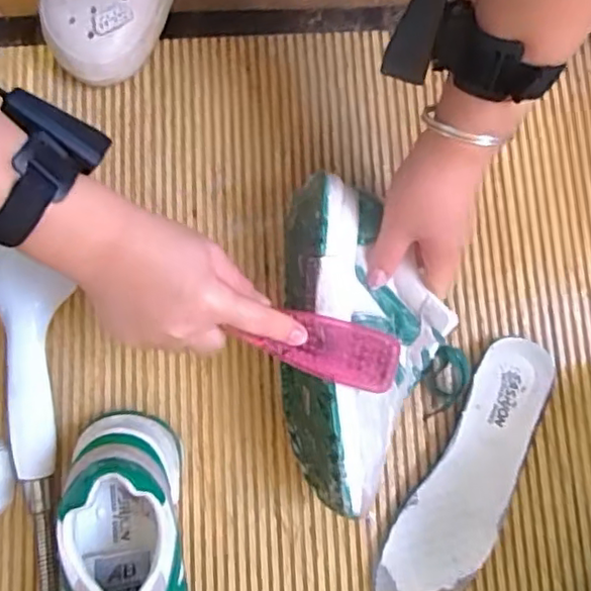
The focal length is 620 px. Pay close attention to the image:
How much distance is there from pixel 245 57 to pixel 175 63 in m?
0.06

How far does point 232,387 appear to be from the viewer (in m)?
0.51

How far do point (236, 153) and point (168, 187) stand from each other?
6.7 cm

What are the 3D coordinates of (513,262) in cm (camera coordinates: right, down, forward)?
(18.4, -3.0, 54.2)

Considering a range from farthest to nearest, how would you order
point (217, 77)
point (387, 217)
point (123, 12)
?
1. point (217, 77)
2. point (123, 12)
3. point (387, 217)

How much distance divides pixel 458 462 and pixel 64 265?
0.34 metres

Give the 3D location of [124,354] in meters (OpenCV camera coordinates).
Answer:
(-0.142, 0.047, 0.505)

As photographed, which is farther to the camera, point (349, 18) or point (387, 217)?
point (349, 18)

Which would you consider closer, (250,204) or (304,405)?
(304,405)

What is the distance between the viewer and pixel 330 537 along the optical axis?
499 millimetres

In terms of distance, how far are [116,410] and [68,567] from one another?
126 millimetres

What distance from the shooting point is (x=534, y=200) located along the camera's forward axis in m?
0.55

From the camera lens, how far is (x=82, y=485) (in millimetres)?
402

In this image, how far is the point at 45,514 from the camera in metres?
0.47

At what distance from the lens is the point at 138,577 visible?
43.1 cm

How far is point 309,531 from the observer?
0.50 m

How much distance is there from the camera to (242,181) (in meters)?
0.53

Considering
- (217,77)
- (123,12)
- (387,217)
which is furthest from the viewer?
(217,77)

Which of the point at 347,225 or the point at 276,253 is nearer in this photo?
the point at 347,225

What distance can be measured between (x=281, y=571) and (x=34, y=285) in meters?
0.29

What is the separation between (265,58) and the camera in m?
0.55

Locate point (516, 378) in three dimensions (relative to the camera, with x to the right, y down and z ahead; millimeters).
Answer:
(174, 64, 513)

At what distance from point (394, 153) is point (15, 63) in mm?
350
